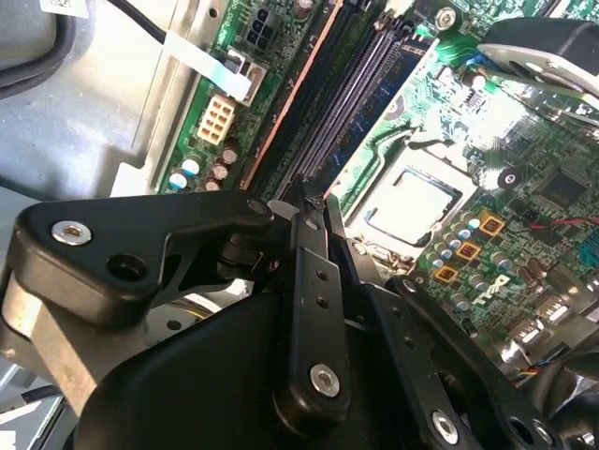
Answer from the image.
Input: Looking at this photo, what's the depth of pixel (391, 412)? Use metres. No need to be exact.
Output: 0.07 metres.
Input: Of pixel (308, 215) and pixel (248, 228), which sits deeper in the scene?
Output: Pixel (308, 215).
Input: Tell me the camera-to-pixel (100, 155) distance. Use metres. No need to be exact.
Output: 0.19 metres.
